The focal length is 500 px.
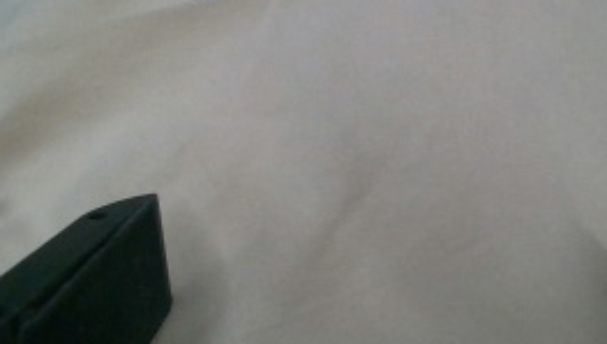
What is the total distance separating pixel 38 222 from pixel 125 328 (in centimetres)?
4.2

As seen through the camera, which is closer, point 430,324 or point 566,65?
point 430,324

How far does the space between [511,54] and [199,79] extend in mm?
73

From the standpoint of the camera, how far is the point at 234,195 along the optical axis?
0.098 metres

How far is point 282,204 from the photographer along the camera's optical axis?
0.316 feet

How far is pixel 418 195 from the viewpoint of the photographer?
0.095 m

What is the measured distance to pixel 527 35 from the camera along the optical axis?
0.119m

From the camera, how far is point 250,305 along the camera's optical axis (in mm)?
88

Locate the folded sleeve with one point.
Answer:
(388,211)

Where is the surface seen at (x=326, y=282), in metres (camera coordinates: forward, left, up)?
(0.089, -0.004, -0.020)

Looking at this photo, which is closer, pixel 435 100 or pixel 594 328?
pixel 594 328

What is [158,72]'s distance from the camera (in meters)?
0.123

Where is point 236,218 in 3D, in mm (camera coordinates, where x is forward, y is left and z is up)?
(96, 12, -9)

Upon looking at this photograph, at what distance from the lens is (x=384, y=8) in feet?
0.450

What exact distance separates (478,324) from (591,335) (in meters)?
0.018

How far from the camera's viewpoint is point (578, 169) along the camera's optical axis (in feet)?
0.307
